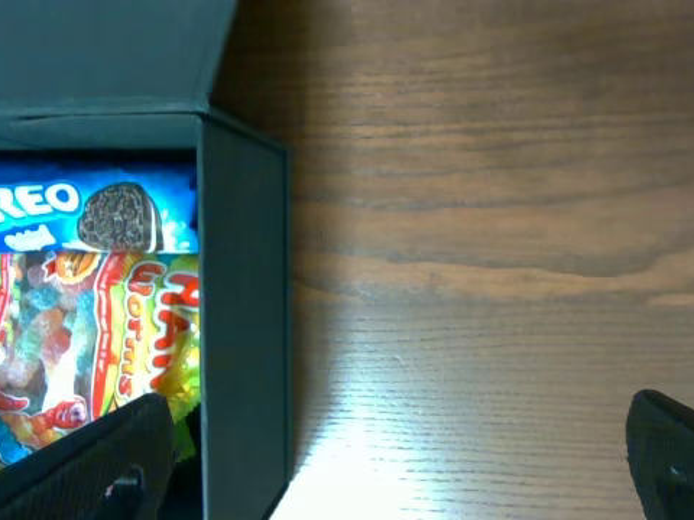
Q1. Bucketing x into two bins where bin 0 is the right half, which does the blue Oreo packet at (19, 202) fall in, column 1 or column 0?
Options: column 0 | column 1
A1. column 1

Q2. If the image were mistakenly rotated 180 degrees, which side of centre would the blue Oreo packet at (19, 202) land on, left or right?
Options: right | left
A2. right

